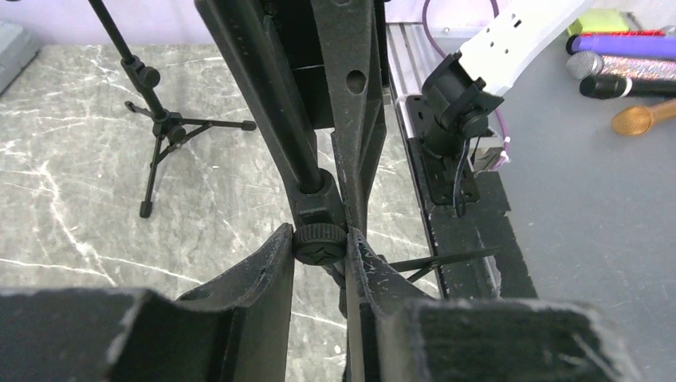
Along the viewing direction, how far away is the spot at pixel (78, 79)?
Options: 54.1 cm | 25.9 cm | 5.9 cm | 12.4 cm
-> 54.1 cm
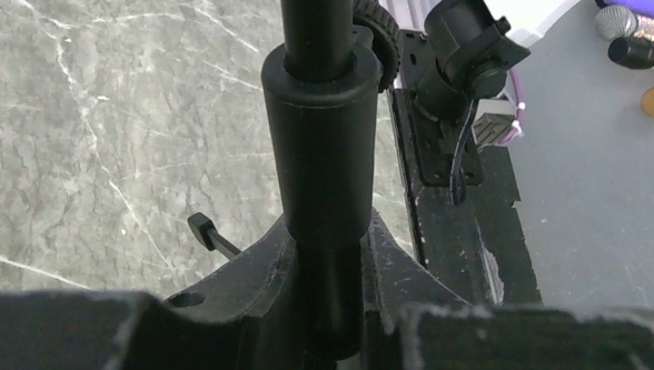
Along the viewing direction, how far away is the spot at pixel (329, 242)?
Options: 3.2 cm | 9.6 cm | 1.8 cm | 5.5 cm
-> 9.6 cm
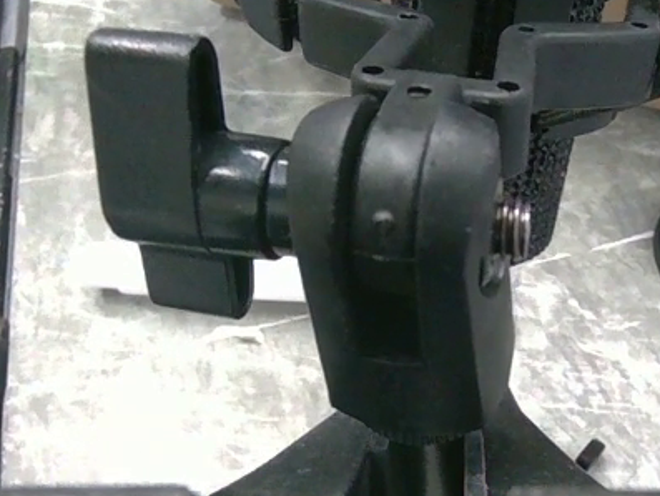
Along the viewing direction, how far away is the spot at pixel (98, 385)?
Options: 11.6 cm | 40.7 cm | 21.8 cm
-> 40.7 cm
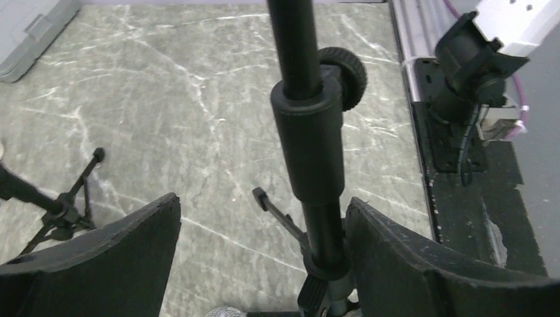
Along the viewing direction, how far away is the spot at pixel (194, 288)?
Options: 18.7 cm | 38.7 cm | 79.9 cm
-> 38.7 cm
